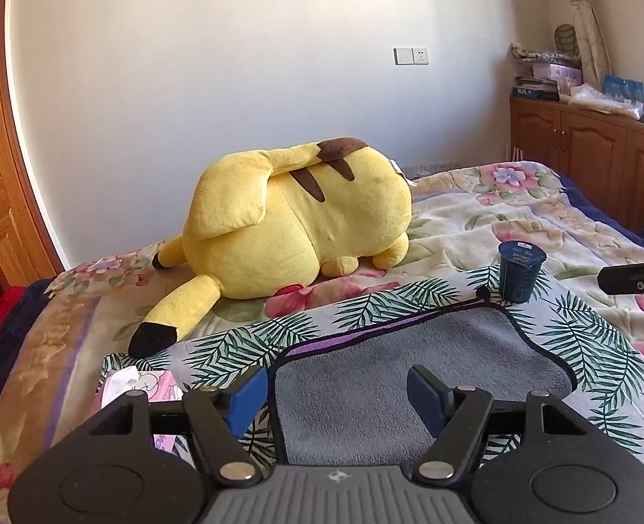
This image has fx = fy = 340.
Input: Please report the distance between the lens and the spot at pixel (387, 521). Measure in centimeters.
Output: It's roughly 4.2 centimeters from the lens.
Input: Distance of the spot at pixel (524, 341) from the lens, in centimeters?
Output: The depth is 31.3 centimeters.
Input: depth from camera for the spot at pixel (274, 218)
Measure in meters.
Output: Estimated at 0.486 meters.
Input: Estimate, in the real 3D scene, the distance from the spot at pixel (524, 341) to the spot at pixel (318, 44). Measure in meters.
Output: They're about 1.389 meters apart.
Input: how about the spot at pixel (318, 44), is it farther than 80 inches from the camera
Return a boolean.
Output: False
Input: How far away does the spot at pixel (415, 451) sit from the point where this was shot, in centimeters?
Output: The depth is 22.7 centimeters.
